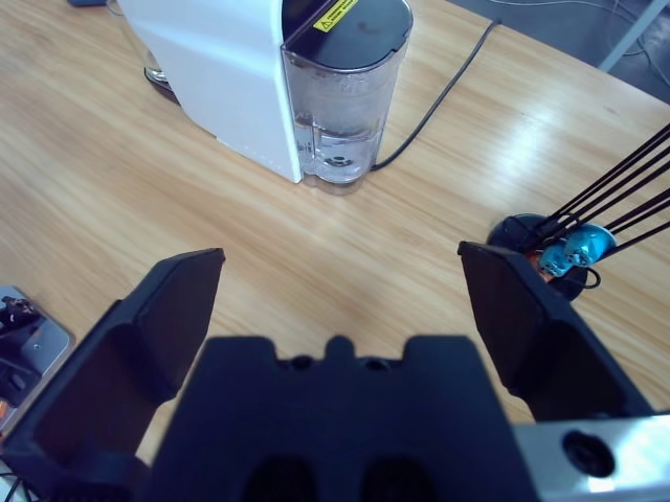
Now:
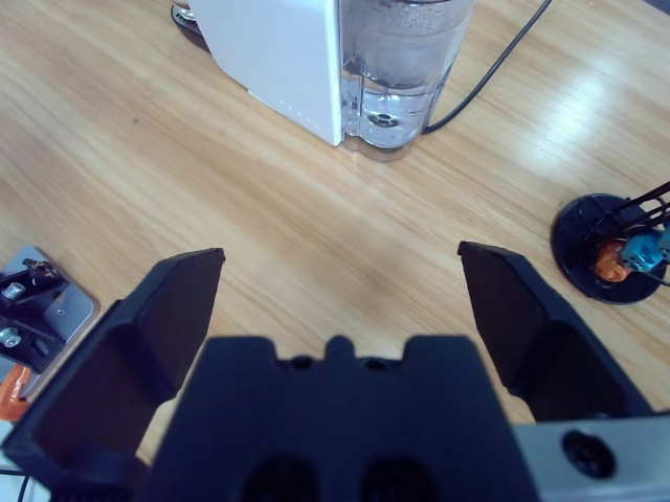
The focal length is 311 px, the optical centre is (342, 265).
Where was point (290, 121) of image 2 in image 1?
[255, 163]
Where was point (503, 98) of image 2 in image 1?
[438, 139]
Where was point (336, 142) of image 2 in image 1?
[297, 180]
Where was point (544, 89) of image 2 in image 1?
[473, 129]
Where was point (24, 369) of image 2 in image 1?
[1, 403]
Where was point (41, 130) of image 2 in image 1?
[20, 177]
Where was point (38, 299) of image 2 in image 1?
[15, 335]
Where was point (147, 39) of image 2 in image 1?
[122, 94]
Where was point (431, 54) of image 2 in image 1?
[364, 110]
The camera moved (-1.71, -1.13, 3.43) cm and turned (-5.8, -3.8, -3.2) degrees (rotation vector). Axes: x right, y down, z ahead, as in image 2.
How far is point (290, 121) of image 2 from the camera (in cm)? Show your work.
In image 1: (255, 163)
Lens distortion: small
Corrected for the turn = (255, 163) rotated by (5.8, 3.8, 3.2) degrees = (281, 124)
Shift in x = 281 - 290 = -9 px, too small to triangulate
Depth by eye ≈ 34.3 cm
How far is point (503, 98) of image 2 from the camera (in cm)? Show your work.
In image 1: (438, 139)
Lens distortion: small
Corrected for the turn = (438, 139) rotated by (5.8, 3.8, 3.2) degrees = (475, 104)
Shift in x = 475 - 503 = -28 px
Pixels from centre = 475 - 342 = 133 px
Depth = (focal length × move right - pixels from centre × move ahead) / shift = (311 × (-1.71) - 133 × 3.43) / (-28) = (-531.81 - 456.19) / (-28) = -988 / (-28) = 35.3 cm
